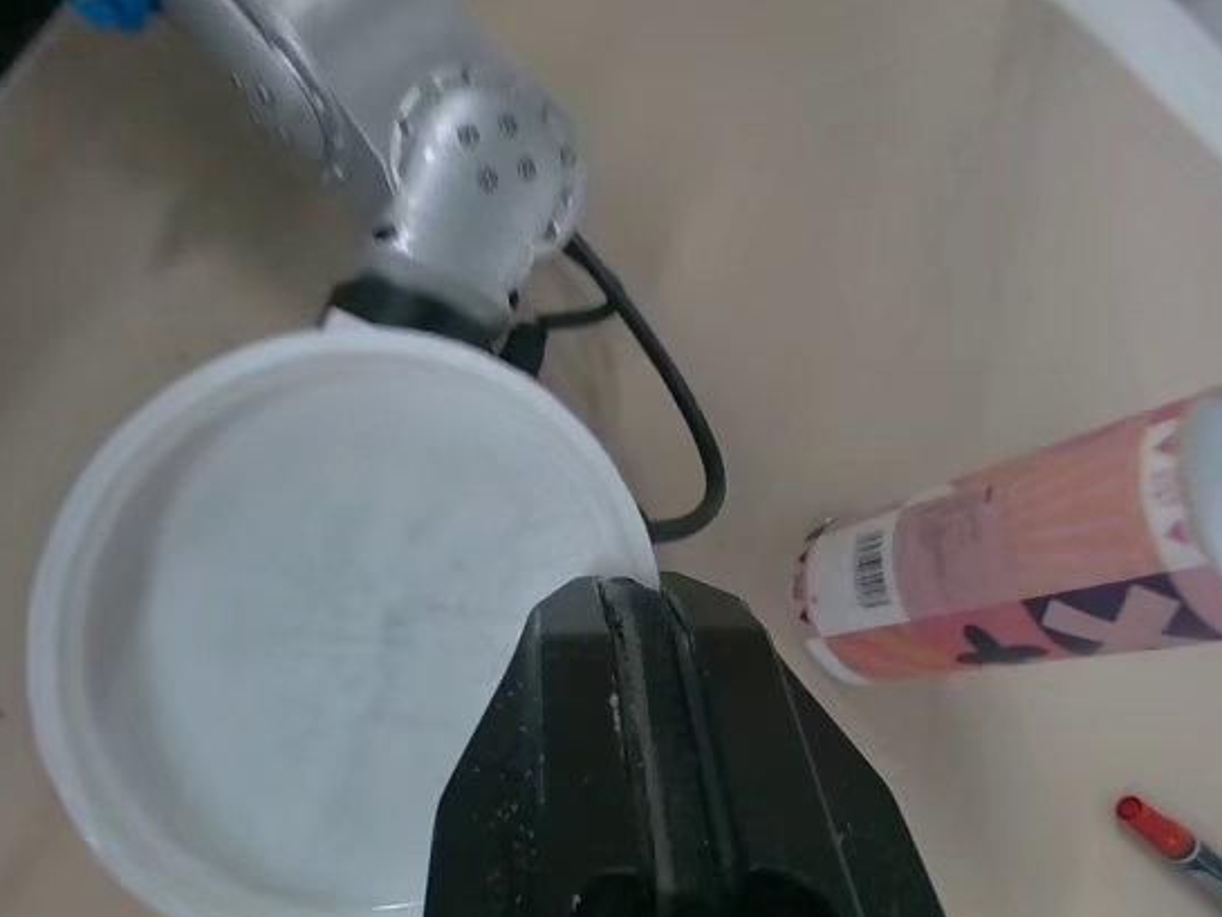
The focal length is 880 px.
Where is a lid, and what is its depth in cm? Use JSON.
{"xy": [326, 655], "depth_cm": 10.5}
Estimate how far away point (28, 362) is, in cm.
23.4
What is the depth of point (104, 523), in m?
0.089
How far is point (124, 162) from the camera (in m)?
0.257
